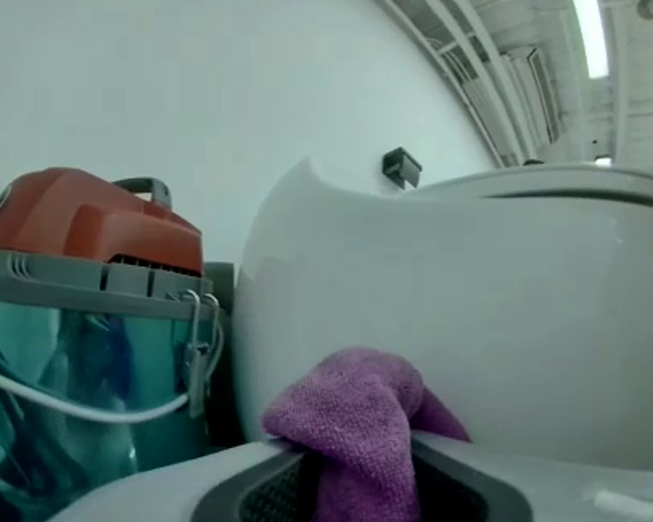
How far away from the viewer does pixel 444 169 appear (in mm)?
1532

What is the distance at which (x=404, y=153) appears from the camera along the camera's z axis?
40.55 inches

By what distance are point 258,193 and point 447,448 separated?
721mm

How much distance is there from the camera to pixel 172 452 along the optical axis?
16.6 cm

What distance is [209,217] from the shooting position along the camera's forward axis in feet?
1.981

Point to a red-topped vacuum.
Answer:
[71,309]

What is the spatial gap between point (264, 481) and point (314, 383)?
41 millimetres

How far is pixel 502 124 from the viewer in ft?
6.918

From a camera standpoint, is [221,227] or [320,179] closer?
[320,179]

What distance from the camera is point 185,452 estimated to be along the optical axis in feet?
0.589

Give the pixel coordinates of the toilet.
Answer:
(521, 325)

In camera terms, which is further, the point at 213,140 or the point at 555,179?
the point at 213,140

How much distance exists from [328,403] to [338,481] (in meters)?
0.030

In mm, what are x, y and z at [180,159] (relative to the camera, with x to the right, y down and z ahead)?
(-361, -261, 571)

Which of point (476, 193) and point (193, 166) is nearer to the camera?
point (476, 193)

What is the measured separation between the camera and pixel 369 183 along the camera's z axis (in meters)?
1.004

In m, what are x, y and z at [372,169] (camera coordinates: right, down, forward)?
(0.187, -0.396, 1.026)

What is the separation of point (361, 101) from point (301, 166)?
0.930 meters

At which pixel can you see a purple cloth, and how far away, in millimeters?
(357, 437), 66 millimeters

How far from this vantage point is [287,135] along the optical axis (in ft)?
2.551
